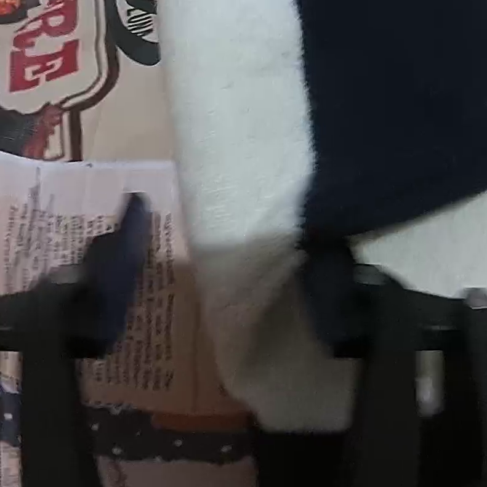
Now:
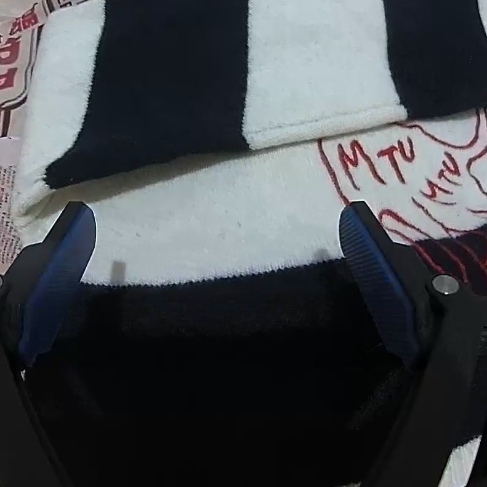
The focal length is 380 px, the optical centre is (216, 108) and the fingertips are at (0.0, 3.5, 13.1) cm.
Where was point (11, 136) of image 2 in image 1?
[92, 160]
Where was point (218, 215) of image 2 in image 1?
out of view
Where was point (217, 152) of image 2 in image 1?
out of view
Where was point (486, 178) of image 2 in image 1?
out of view
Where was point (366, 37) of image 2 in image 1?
out of view
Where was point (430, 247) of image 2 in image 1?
out of view
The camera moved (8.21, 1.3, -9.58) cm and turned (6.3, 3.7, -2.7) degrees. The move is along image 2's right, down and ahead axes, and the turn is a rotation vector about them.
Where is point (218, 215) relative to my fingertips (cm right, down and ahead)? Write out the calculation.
In image 1: out of view, so can't triangulate
Estimated depth ≈ 17.2 cm
Right of the camera ≈ 0.1 cm
Down from the camera ≈ 5.0 cm
From the fingertips = (right, down, depth) - fingertips = (0.1, 5.0, 17.2) - (0.0, 3.5, 13.1) = (0.1, 1.5, 4.1) cm
Is that point where the fingertips would close? no
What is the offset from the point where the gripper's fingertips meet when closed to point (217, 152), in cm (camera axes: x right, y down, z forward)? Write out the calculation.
In image 1: out of view, so can't triangulate
Estimated depth ≈ 19.7 cm
Right of the camera = (x - centre x) * depth / focal length = (217 - 216) * 19.7 / 380 = 0.1 cm
Down from the camera = (y - centre y) * depth / focal length = (152 - 108) * 19.7 / 380 = 2.3 cm
From the fingertips = (right, down, depth) - fingertips = (0.1, 2.3, 19.7) - (0.0, 3.5, 13.1) = (0.1, -1.2, 6.6) cm
Is that point where the fingertips would close? no
